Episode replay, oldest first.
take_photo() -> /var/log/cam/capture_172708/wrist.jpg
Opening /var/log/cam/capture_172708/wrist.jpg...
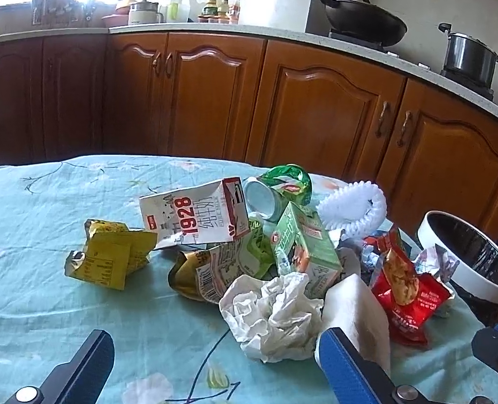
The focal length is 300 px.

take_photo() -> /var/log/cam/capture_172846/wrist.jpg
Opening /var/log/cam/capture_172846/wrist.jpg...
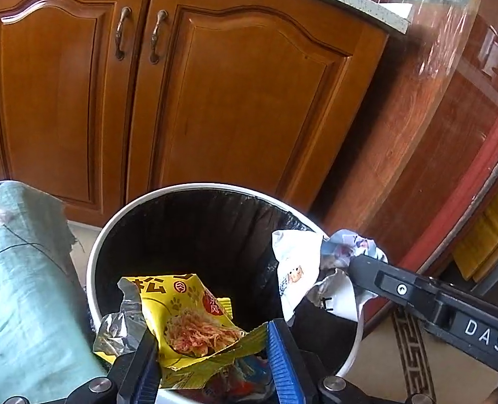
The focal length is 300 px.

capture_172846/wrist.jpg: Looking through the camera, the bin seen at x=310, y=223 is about 27.2 centimetres away.
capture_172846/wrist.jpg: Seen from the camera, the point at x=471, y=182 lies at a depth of 31.8 centimetres.
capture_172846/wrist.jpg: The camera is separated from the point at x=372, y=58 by 52.6 centimetres.
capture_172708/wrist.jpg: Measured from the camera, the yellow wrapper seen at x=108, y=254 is 19.6 centimetres away.
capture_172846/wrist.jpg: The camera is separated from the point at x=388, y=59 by 62.2 centimetres.
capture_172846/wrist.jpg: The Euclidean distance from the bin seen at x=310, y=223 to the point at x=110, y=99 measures 50.8 centimetres.
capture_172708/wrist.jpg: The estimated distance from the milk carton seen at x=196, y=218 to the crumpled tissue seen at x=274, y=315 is 10.7 centimetres.
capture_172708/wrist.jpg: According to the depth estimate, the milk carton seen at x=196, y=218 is 24.2 centimetres from the camera.
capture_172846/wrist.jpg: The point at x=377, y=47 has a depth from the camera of 51.0 centimetres.
